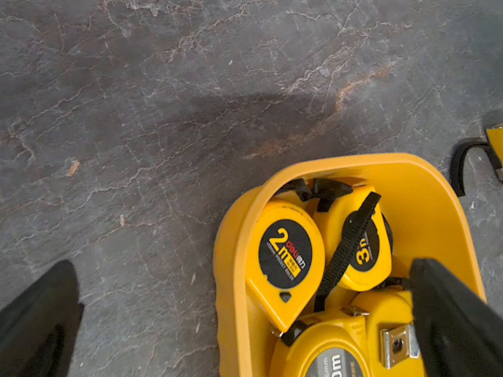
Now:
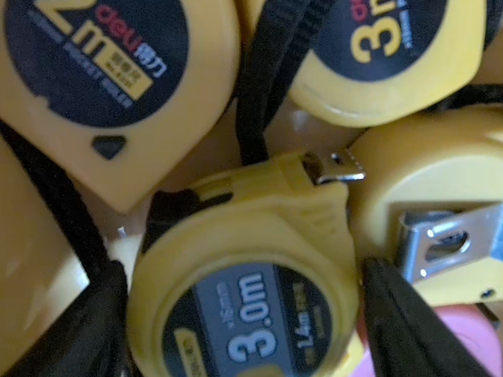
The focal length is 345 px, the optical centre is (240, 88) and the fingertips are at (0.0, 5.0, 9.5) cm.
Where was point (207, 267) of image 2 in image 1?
[320, 349]
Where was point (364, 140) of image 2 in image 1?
[357, 298]
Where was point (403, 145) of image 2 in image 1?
[375, 301]
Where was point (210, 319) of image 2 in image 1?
out of view
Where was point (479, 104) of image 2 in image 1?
[392, 285]
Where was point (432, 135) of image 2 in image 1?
[381, 294]
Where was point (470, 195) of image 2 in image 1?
[398, 320]
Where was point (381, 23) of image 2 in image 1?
[363, 250]
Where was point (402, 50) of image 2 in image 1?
[370, 260]
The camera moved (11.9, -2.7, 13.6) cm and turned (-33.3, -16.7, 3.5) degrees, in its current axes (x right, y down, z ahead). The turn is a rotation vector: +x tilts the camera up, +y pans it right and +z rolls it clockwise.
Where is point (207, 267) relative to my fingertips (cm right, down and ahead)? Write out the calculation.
Same point in image 1: (320, 349)
Lens distortion: small
Without the rotation = (320, 349) rotated by (33.3, 16.7, -3.5) degrees = (417, 115)
Parallax in x = 417 - 207 = 210 px
Pixels from centre = 417 - 240 = 177 px
Depth = (focal length * move right - pixels from centre * move ahead) / parallax = (345 * 11.9 - 177 * 13.6) / 210 = (4105.5 - 2407.2) / 210 = 1698.3 / 210 = 8.1 cm
Right of the camera ~ -0.8 cm
Down from the camera ~ 3.9 cm
Offset = (right, down, depth) - fingertips = (-0.8, 3.9, 8.1) - (0.0, 5.0, 9.5) = (-0.8, -1.1, -1.4) cm
Between the fingers? maybe
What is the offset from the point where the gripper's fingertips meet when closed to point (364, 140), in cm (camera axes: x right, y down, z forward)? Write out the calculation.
Same point in image 1: (357, 298)
Lens distortion: small
Without the rotation = (357, 298) rotated by (33.3, 16.7, -3.5) degrees = (464, 77)
Parallax in x = 464 - 364 = 100 px
Pixels from centre = 464 - 240 = 224 px
Depth = (focal length * move right - pixels from centre * move ahead) / parallax = (345 * 11.9 - 224 * 13.6) / 100 = (4105.5 - 3046.4) / 100 = 1059.1 / 100 = 10.6 cm
Right of the camera = (x - centre x) * depth / focal length = (364 - 240) * 10.6 / 345 = 3.8 cm
Down from the camera = (y - centre y) * depth / focal length = (140 - 88) * 10.6 / 345 = 1.6 cm
Offset = (right, down, depth) - fingertips = (3.8, 1.6, 10.6) - (0.0, 5.0, 9.5) = (3.8, -3.4, 1.1) cm
Between the fingers? no
